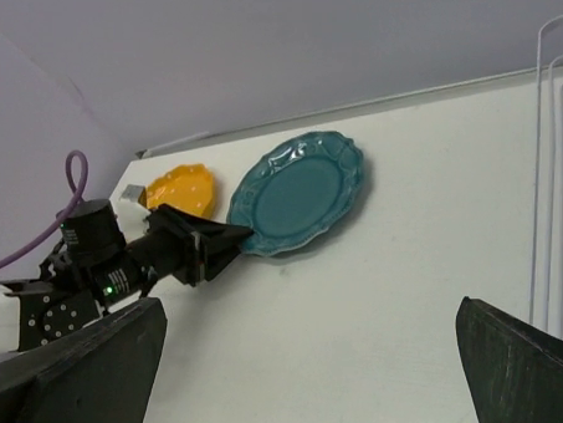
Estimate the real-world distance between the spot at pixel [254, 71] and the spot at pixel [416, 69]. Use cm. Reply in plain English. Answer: Straight-line distance, the spot at pixel [254, 71] to the spot at pixel [416, 69]: 24.4 centimeters.
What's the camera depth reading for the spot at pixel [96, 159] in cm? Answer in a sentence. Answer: The range from the camera to the spot at pixel [96, 159] is 98.6 centimeters.
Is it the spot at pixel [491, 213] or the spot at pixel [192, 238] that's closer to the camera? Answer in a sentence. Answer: When the spot at pixel [491, 213] and the spot at pixel [192, 238] are compared by distance to the camera, the closer is the spot at pixel [491, 213].
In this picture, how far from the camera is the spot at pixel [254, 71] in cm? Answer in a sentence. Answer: Measured from the camera, the spot at pixel [254, 71] is 75.4 centimeters away.
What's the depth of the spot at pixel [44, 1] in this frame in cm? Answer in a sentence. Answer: The spot at pixel [44, 1] lies at roughly 77.0 centimeters from the camera.
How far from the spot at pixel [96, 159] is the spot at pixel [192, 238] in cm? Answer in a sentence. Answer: Going straight from the spot at pixel [192, 238] to the spot at pixel [96, 159] covers 49.5 centimeters.
